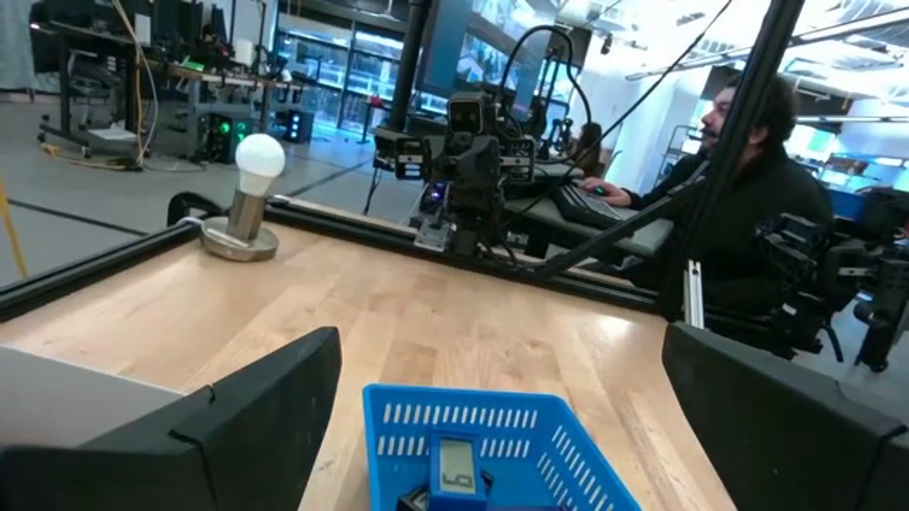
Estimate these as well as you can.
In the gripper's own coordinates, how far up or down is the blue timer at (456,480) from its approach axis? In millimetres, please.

Down: 171 mm

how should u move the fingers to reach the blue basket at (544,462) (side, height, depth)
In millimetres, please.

Right: 54 mm, down: 204 mm, forward: 175 mm

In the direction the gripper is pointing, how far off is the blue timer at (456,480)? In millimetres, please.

125 mm

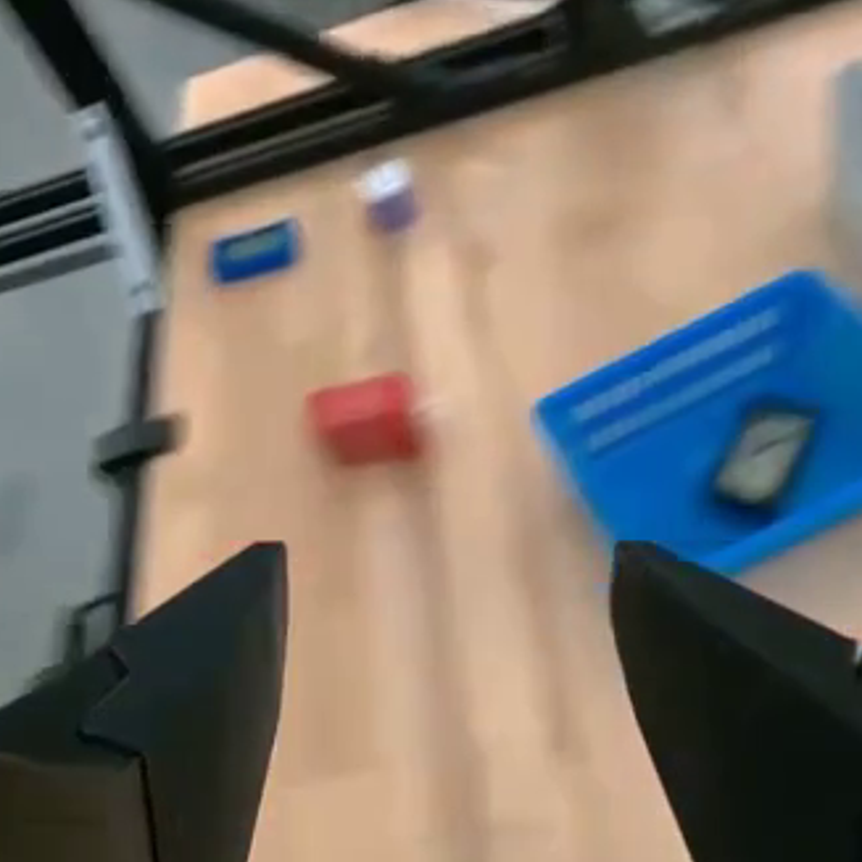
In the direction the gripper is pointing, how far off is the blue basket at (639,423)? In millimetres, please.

319 mm

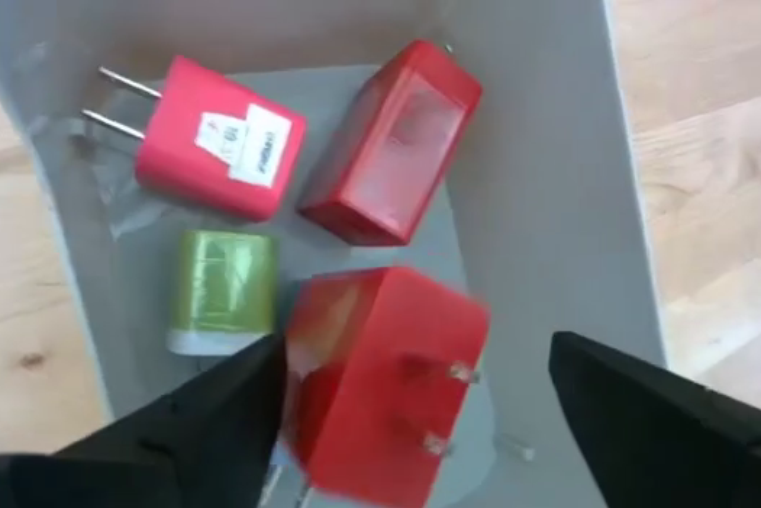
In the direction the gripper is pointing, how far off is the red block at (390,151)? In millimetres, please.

36 mm

